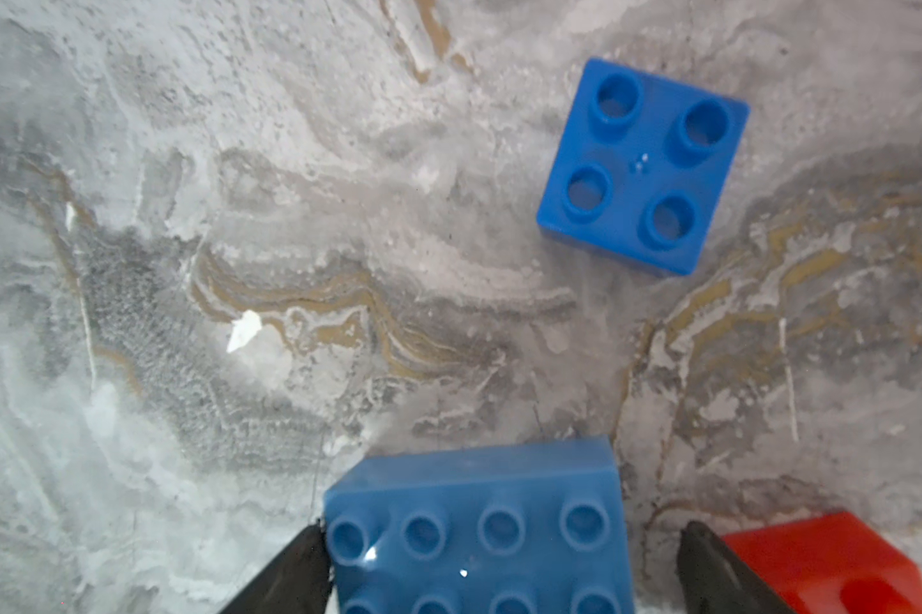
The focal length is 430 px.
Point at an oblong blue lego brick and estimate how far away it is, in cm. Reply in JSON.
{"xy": [529, 485], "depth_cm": 8.4}
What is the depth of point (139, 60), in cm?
11.8
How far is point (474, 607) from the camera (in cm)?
8.6
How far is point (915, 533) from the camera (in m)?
0.10
